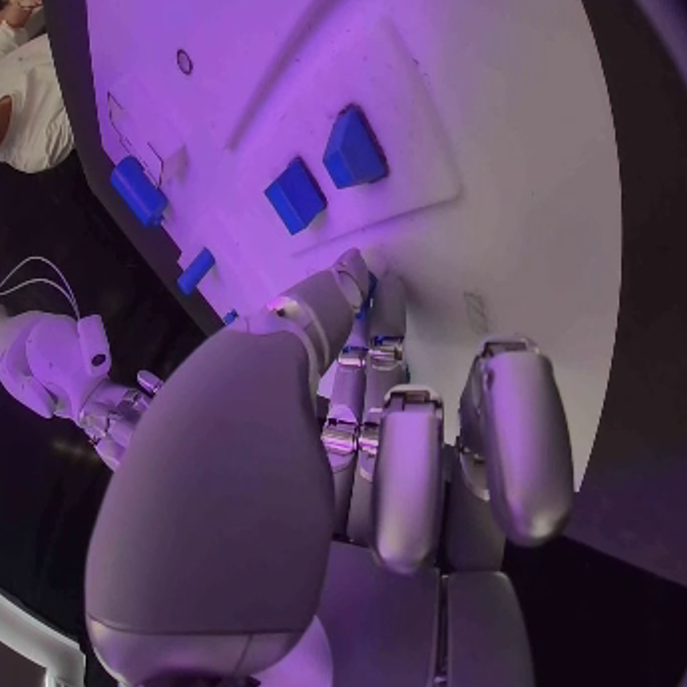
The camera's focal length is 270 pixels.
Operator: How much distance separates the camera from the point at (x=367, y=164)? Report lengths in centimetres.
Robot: 8.8 centimetres
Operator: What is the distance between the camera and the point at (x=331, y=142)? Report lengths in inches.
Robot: 3.4 inches
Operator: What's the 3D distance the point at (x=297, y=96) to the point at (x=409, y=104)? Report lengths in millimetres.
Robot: 48 millimetres
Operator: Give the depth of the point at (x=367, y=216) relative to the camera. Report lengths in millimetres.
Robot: 115 millimetres
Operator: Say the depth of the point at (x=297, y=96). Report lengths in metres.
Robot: 0.095 metres
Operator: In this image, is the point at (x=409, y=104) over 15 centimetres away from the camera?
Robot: No
